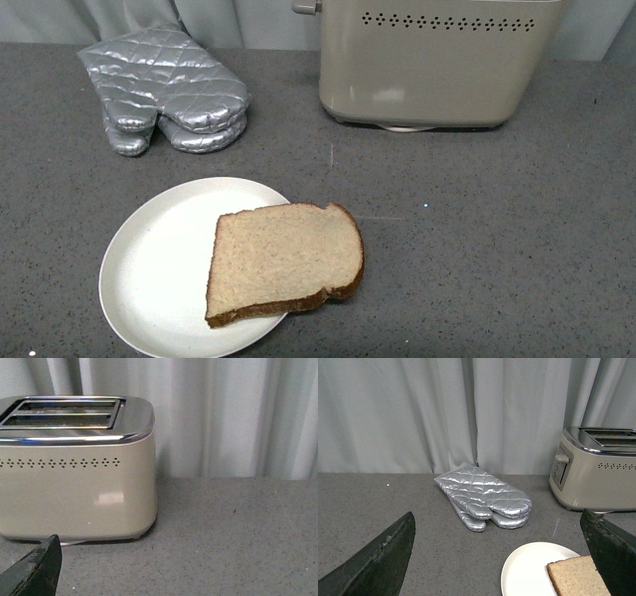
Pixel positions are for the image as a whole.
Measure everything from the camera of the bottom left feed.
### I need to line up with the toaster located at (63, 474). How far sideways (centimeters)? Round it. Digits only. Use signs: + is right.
-14

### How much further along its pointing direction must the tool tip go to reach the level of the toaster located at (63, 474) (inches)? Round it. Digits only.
12

